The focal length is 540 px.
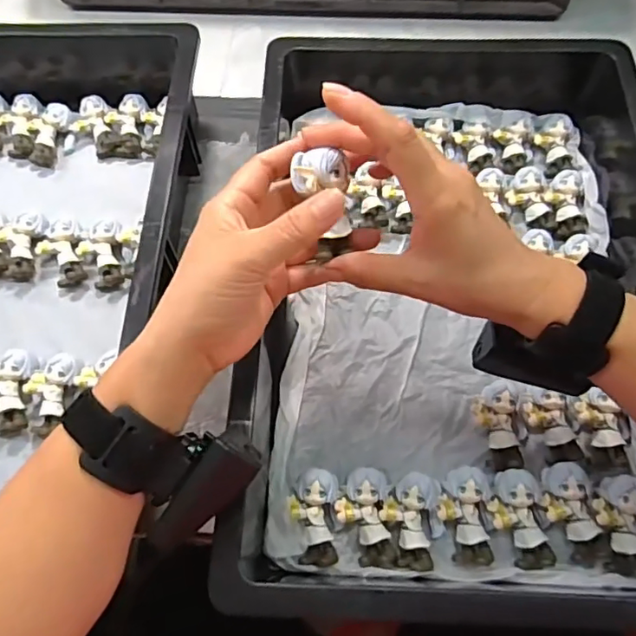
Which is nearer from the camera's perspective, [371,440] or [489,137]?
[371,440]

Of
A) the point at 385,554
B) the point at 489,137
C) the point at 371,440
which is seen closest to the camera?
the point at 385,554

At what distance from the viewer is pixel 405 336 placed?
425 mm

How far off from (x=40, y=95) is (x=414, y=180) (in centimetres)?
41.2

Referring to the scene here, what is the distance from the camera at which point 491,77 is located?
51.1cm

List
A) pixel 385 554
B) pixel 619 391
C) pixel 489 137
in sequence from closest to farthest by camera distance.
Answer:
pixel 619 391 < pixel 385 554 < pixel 489 137

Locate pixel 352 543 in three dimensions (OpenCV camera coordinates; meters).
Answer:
(0.023, 0.154, 0.368)

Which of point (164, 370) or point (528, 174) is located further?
point (528, 174)

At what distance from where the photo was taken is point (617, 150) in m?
0.47

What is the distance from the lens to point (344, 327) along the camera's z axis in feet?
1.43

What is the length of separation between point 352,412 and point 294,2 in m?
0.45

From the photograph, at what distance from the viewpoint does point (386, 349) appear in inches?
16.60

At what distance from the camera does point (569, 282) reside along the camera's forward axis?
287 mm

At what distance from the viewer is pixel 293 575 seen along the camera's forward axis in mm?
355

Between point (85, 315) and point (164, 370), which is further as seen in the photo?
point (85, 315)

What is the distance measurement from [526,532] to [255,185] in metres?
0.28

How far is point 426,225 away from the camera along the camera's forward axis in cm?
26.9

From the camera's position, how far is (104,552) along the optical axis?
26.3 centimetres

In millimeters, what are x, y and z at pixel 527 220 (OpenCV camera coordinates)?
(180, -84, 462)

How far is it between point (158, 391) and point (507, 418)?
0.25 m

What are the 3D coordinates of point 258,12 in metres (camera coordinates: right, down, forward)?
(-0.064, -0.331, 0.584)

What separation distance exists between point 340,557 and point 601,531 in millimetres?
172

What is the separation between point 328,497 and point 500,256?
0.19m
